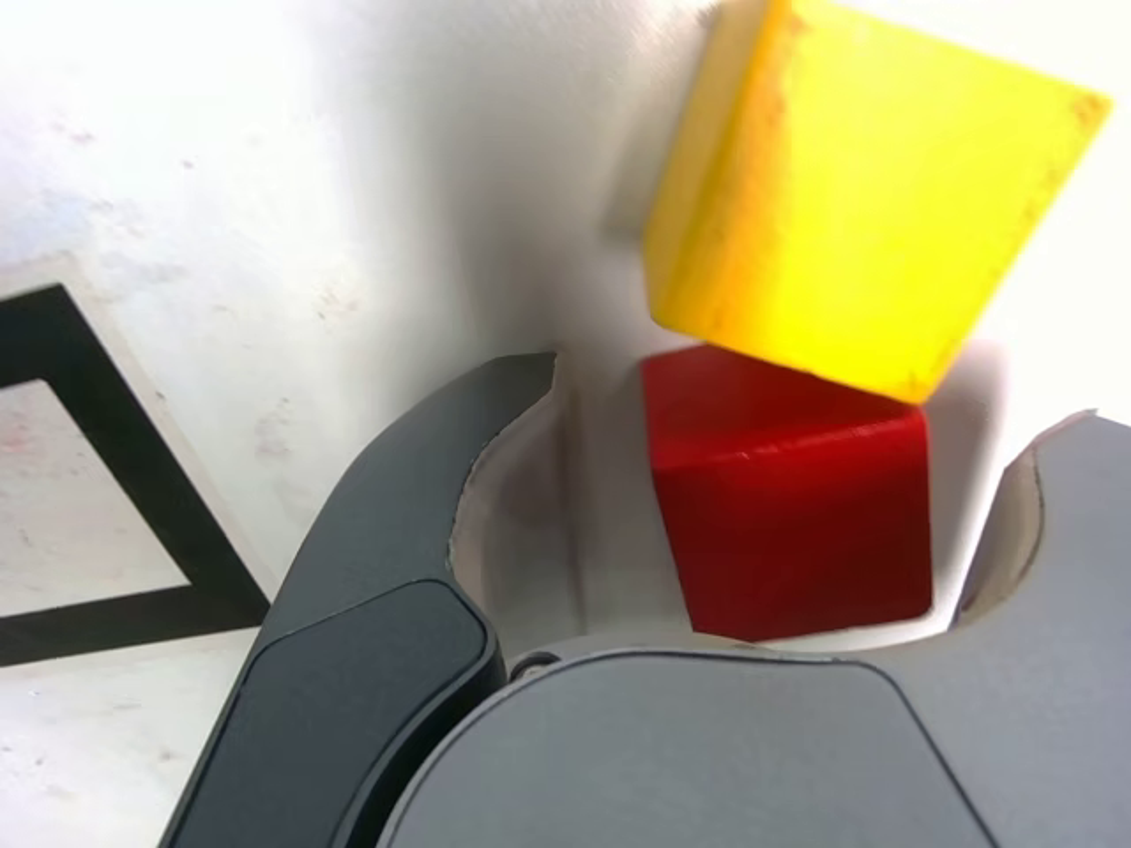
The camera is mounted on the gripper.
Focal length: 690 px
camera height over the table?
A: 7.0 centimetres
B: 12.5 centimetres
B

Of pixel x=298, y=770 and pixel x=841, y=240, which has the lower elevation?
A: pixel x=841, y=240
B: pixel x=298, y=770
A

